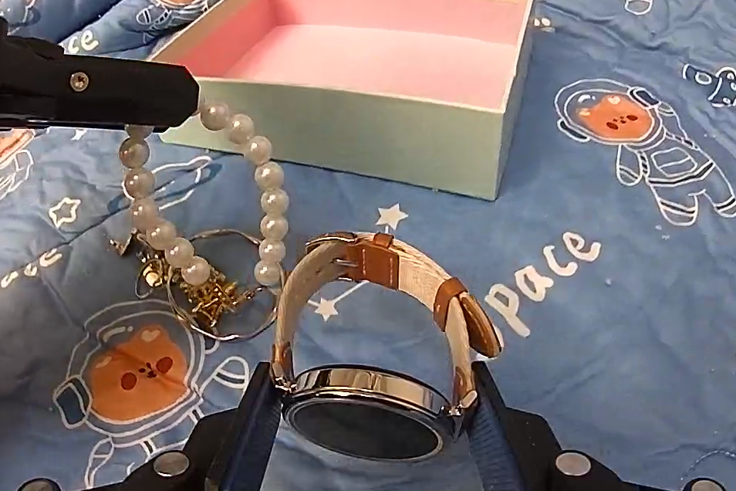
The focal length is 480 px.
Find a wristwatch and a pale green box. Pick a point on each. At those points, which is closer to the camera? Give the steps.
Wristwatch: pixel (359, 411), depth ≈ 9.8 cm
Pale green box: pixel (406, 140), depth ≈ 19.5 cm
Depths: 9.8 < 19.5
Closer to the camera: wristwatch
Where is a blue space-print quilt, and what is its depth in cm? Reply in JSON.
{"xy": [727, 258], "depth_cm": 16.8}
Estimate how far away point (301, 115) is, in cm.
20.7
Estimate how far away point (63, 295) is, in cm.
19.4
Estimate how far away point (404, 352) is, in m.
0.167
